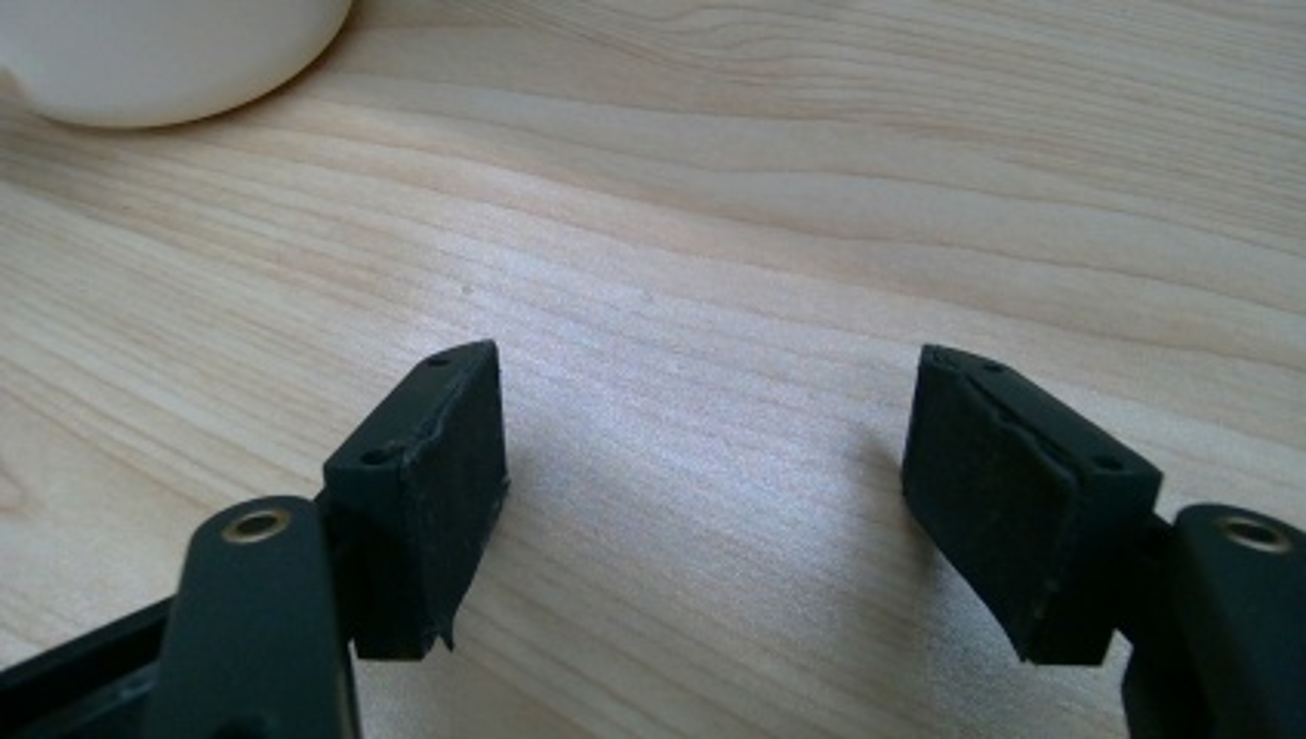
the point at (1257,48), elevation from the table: 0.0 centimeters.
